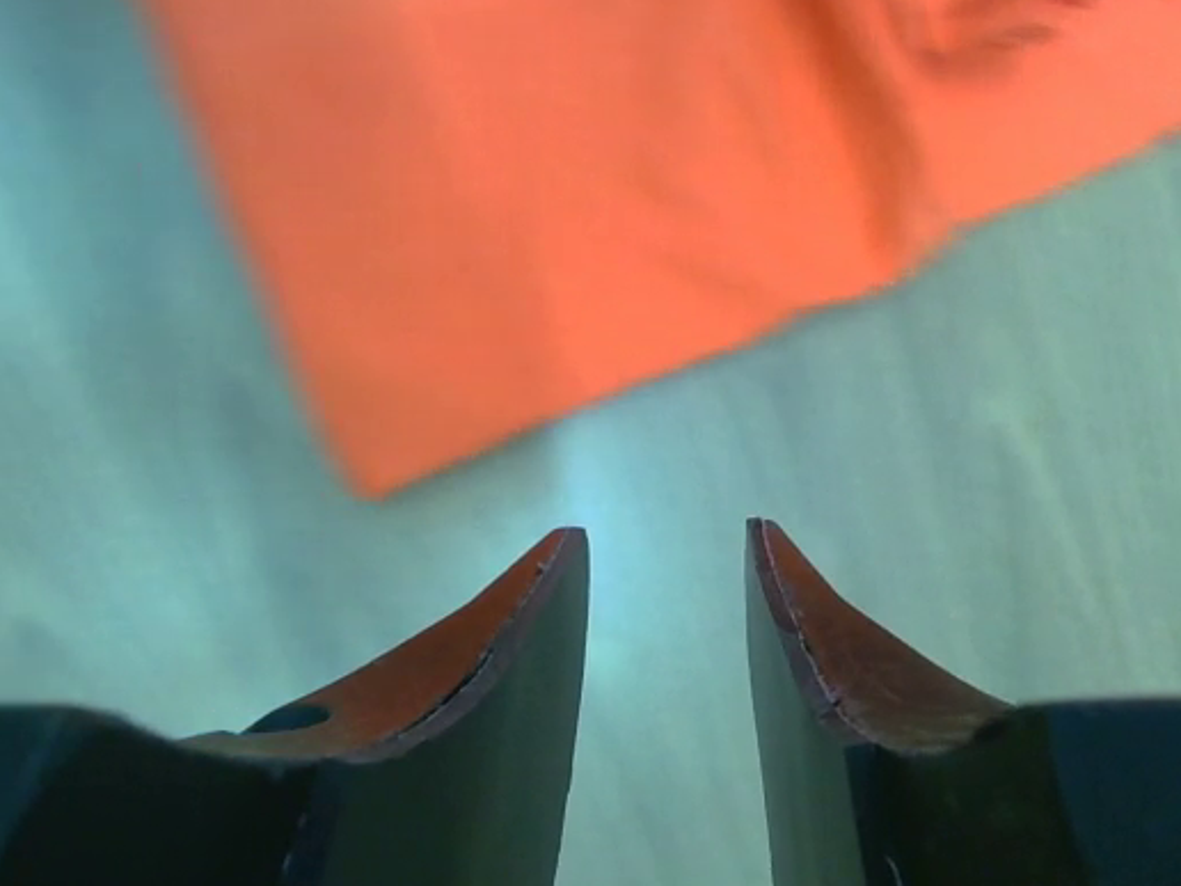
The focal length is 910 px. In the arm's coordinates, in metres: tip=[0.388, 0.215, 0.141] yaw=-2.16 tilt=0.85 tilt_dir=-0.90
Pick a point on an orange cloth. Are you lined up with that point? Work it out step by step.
Orange cloth: at (550, 131)
Where the gripper would land if lowered straight down: (549, 465)
Offset right in the picture ≈ 0.001 m
Offset up in the picture ≈ 0.088 m
Picture right, in the arm's axes = (cos(yaw), sin(yaw)) = (cos(-2.16), sin(-2.16)) = (-0.556, -0.831)
Picture up, in the arm's axes = (-sin(yaw), cos(yaw)) = (0.831, -0.556)
Move = offset right * picture right + offset up * picture up = 0.001 * (-0.556, -0.831) + 0.088 * (0.831, -0.556) = (0.073, -0.050) m
Goal = tip + move = (0.388, 0.215) + (0.073, -0.050) = (0.461, 0.165) m
Length of the move = sqrt(0.073^2 + (-0.050)^2) = 0.088 m
Lined up (within 0.02 m)? 0.088 >= 0.02, so no
